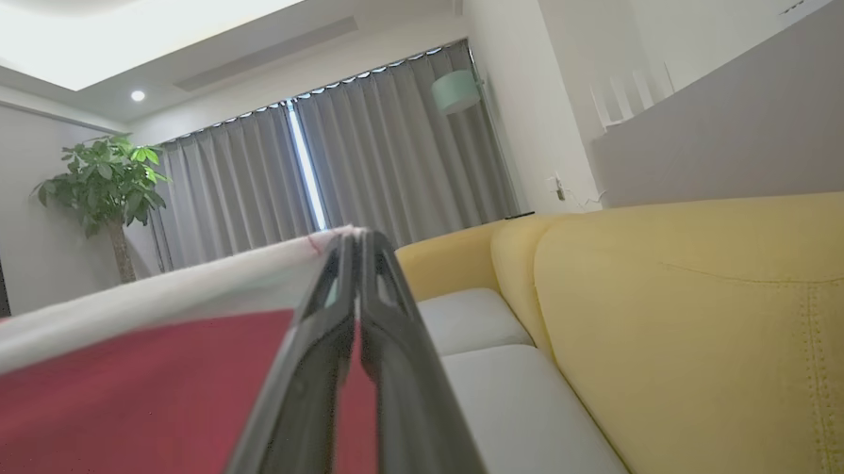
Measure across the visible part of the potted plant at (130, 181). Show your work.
Real span ≈ 75.7 cm
Endpoints: (83, 230), (157, 155)
Span in pixels = √((157 − 83)² + (230 − 155)²) = 105 px
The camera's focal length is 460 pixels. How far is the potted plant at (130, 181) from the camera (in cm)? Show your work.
Distance from the camera = focal length × real span ÷ span in pixels = 460 × 75.7 ÷ 105 = 331.6 cm
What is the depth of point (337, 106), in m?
3.750
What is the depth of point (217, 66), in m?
3.701
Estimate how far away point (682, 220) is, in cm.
60.5
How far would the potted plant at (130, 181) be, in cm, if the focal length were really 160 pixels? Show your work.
Distance from the camera = focal length × real span ÷ span in pixels = 160 × 75.7 ÷ 105 = 115.4 cm
